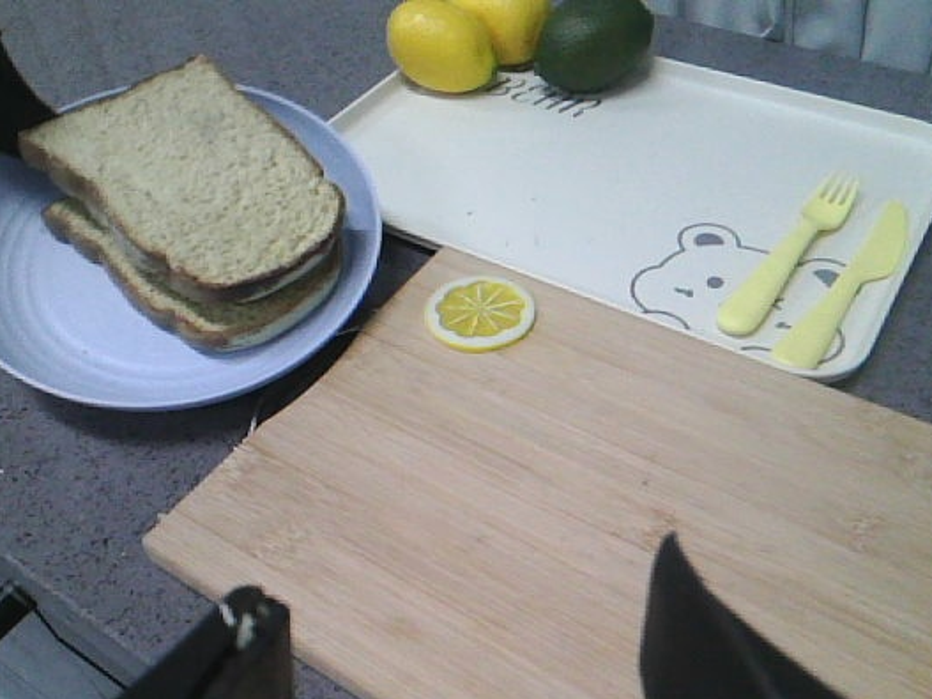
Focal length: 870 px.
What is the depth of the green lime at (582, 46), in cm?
61.1
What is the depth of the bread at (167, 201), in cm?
46.6
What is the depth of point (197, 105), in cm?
47.6
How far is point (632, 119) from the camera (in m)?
0.612
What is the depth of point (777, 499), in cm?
37.4
